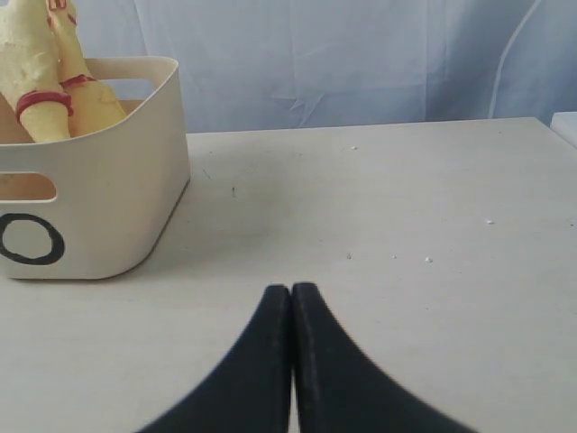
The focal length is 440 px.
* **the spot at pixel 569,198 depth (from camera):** 0.49 m.
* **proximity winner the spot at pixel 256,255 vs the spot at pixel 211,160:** The spot at pixel 256,255.
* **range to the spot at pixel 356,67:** 0.74 m.
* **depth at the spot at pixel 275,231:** 0.47 m.
